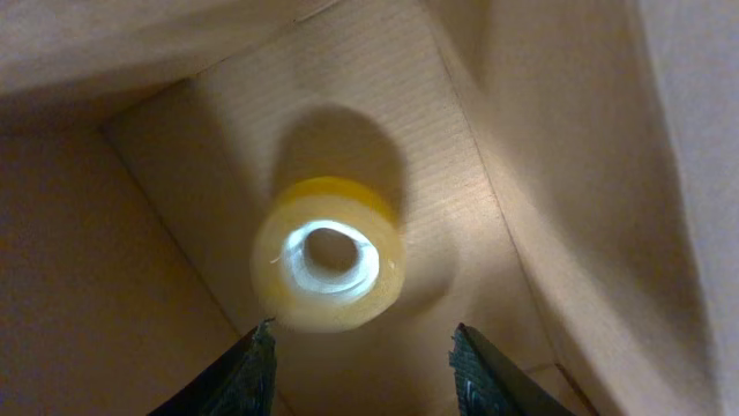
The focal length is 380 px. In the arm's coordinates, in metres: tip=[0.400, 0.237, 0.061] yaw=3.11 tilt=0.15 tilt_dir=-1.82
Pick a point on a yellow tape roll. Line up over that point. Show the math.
Yellow tape roll: at (325, 294)
Where the gripper would land: (362, 253)
Error right in the image ~ -0.015 m
Error up in the image ~ -0.017 m
Image right, in the arm's axes = (cos(yaw), sin(yaw)) = (cos(3.11), sin(3.11)) = (-1.000, 0.032)
Image up, in the arm's axes = (-sin(yaw), cos(yaw)) = (-0.032, -1.000)
Move = error right * image right + error up * image up = -0.015 * (-1.000, 0.032) + (-0.017) * (-0.032, -1.000) = (0.016, 0.017) m
Target = tip + move = (0.400, 0.237) + (0.016, 0.017) = (0.416, 0.254) m
Distance to move = sqrt(0.016**2 + 0.017**2) = 0.023 m
Lined up before moving (within 0.02 m)? 0.023 >= 0.02, so no
